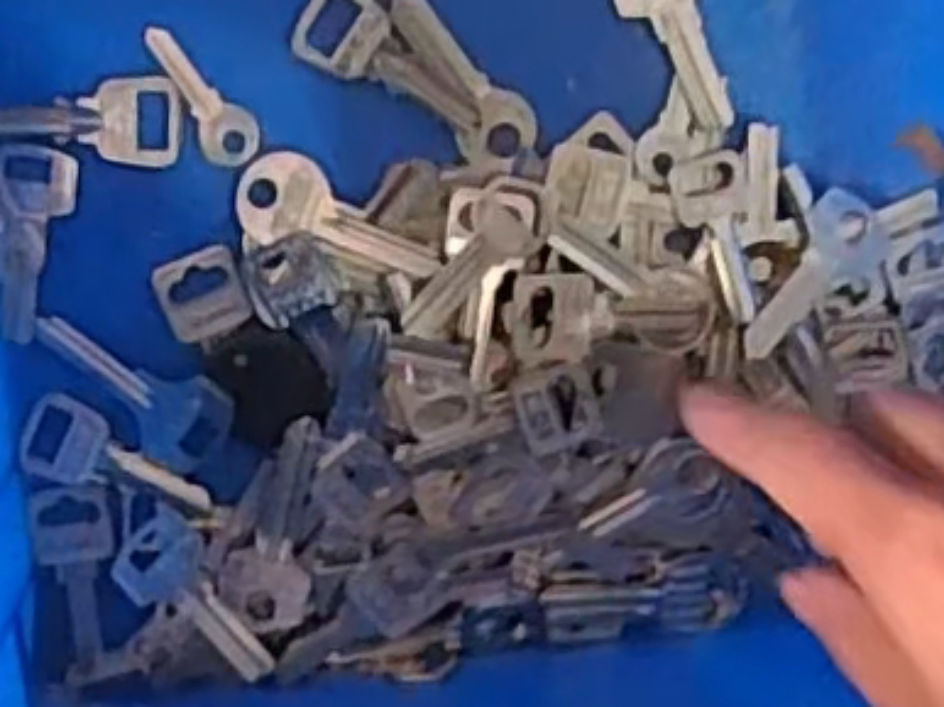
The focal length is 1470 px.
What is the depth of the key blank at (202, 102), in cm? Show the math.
Edges: (162, 27), (235, 167)
Actual span ≈ 3.8 cm
Apparent span = sqrt((235 - 162)^2 + (167 - 27)^2) = 158 px
Distance = focal length * actual span / apparent span = 1470 * 3.8 / 158 = 35.4 cm
